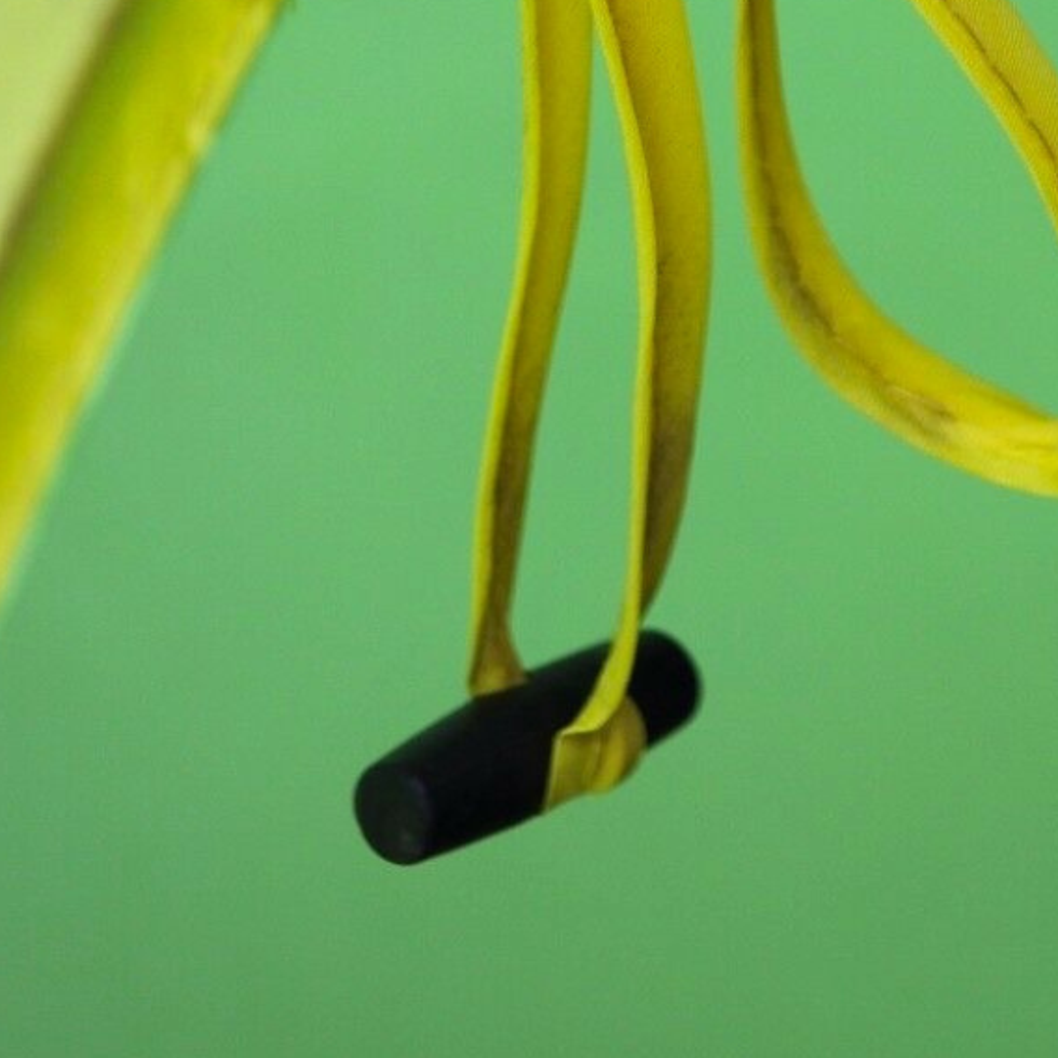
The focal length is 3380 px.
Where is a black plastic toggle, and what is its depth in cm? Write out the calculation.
Position in the image: (509, 753)
Endpoints: (364, 829), (688, 654)
Apparent size = √((688 - 364)² + (829 - 654)²) = 368 px
Real size ≈ 3.0 cm
Depth = focal length × real size / apparent size = 3380 × 3.0 / 368 = 27.6 cm
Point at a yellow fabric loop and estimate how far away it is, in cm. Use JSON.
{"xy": [664, 170], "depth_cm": 26.3}
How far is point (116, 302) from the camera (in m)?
0.221
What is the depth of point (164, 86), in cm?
22.4
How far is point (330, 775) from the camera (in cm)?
35.2
